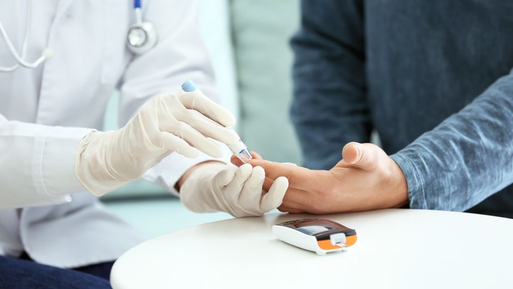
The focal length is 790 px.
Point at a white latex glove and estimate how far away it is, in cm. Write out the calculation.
Location: (152, 139)
Opposite edges: (75, 171), (226, 110)
Size in the image = √((226 - 75)² + (171 - 110)²) = 163 px
Actual size ≈ 18.3 cm
Depth = focal length × actual size / size in the image = 790 × 18.3 / 163 = 88.7 cm
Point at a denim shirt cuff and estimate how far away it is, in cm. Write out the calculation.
Location: (412, 181)
Opposite edges: (400, 151), (423, 208)
Size in the image = √((423 - 400)² + (208 - 151)²) = 61 px
Actual size ≈ 7.2 cm
Depth = focal length × actual size / size in the image = 790 × 7.2 / 61 = 93.2 cm
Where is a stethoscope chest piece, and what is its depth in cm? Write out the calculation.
Location: (142, 37)
Opposite edges: (131, 50), (152, 23)
Size in the image = √((152 - 131)² + (50 - 23)²) = 34 px
Actual size ≈ 5.1 cm
Depth = focal length × actual size / size in the image = 790 × 5.1 / 34 = 118.5 cm
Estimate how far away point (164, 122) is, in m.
0.880
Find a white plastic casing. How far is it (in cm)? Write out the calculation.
Location: (300, 240)
Opposite edges: (272, 229), (343, 250)
Size in the image = √((343 - 272)² + (250 - 229)²) = 74 px
Actual size ≈ 7.4 cm
Depth = focal length × actual size / size in the image = 790 × 7.4 / 74 = 79.0 cm
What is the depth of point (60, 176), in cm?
91.6
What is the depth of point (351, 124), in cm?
140.5
